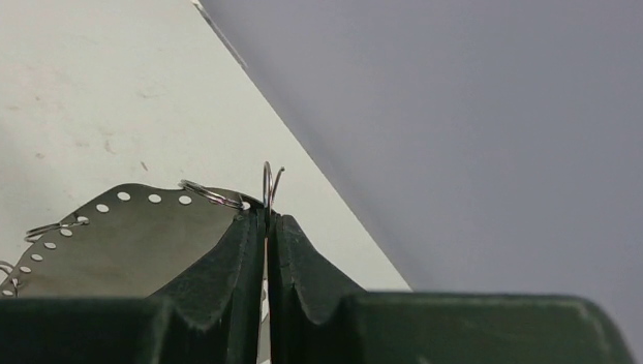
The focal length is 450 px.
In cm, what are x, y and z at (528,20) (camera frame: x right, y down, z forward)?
(28.1, -22.1, 63.2)

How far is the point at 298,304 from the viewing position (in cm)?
7.6

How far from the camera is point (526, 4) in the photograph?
0.631 m

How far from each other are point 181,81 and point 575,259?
61.1 centimetres

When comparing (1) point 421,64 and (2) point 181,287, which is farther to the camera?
(1) point 421,64

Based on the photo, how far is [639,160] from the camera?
0.609 meters

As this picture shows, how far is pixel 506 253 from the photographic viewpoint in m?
0.703

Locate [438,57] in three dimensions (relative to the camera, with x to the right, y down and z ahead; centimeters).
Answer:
(17.6, -18.9, 69.5)

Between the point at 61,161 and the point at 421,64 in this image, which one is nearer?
the point at 61,161

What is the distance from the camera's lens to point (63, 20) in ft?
1.712

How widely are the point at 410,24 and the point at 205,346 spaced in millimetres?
720

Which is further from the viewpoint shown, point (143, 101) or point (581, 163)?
point (581, 163)

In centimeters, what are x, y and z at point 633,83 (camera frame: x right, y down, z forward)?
(38.7, -12.4, 59.5)

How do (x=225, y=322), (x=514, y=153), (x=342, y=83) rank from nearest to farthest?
1. (x=225, y=322)
2. (x=514, y=153)
3. (x=342, y=83)

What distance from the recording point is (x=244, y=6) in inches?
32.90

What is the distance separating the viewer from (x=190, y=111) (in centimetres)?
60.0

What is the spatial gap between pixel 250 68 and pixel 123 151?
0.442m

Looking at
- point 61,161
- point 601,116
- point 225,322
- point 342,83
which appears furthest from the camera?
point 342,83

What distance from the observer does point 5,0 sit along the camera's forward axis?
46.6 centimetres

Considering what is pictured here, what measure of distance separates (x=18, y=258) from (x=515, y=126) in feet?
2.051

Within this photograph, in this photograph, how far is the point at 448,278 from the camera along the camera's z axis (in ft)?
2.461

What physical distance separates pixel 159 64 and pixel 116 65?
8.2cm

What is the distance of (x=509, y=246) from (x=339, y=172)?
0.950 ft
